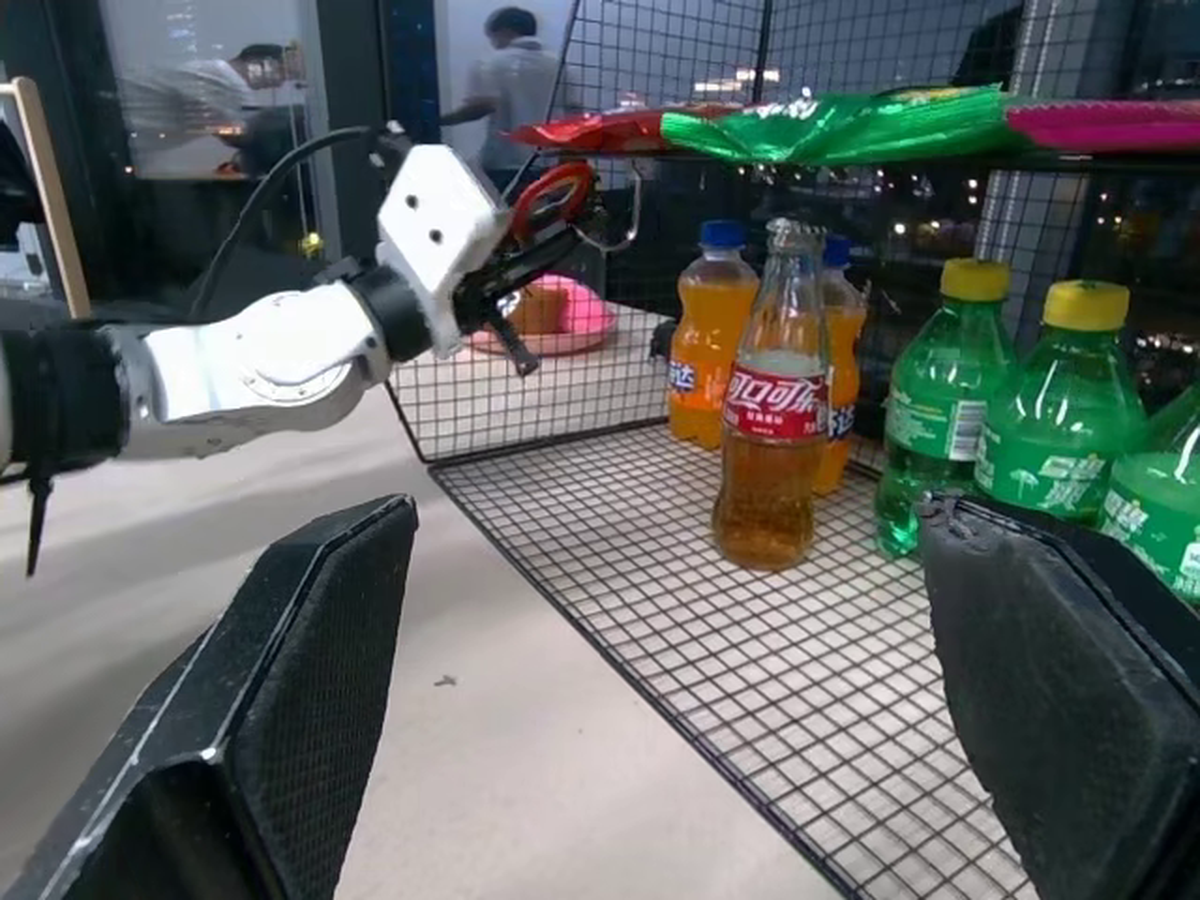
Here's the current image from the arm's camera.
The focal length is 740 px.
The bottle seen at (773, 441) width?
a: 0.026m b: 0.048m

b

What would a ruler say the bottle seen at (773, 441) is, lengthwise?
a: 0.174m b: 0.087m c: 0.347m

a

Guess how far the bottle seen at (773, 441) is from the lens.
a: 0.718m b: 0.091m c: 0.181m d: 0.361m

d

